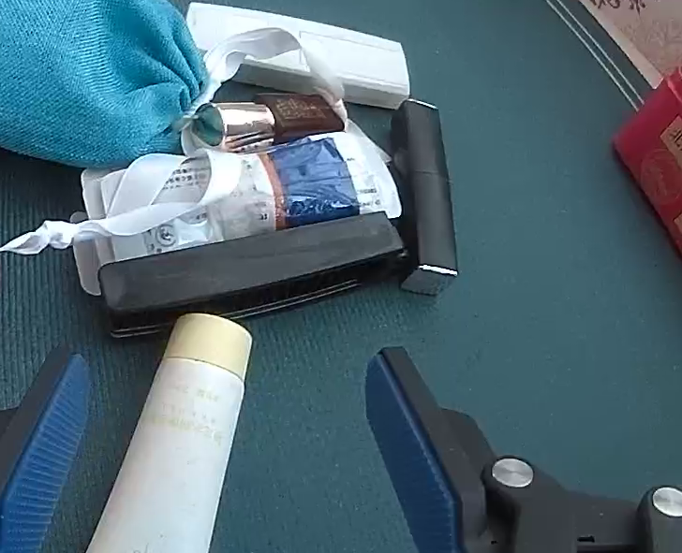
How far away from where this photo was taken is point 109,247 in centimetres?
15.8

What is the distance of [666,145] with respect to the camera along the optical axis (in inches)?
10.23

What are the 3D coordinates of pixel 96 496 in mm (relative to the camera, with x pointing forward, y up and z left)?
(140, -63, 64)

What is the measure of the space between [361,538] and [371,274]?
0.084m

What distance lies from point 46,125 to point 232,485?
120 mm

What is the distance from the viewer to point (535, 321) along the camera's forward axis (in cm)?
21.9

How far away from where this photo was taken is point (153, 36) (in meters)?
0.171

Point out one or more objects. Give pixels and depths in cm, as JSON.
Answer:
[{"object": "cream tube", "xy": [158, 489], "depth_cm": 13.1}]

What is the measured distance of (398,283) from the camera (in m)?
0.206

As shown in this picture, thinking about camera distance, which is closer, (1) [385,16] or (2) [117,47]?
(2) [117,47]

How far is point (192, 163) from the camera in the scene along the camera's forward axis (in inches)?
6.59

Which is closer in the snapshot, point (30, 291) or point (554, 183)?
point (30, 291)

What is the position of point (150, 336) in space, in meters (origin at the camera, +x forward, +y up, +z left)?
(0.168, -0.019, 0.057)

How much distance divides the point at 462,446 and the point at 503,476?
0.010 meters

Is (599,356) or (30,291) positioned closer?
(30,291)

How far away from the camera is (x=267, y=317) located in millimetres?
185

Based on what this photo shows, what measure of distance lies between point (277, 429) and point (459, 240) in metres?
0.106

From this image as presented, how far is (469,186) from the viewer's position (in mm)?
244
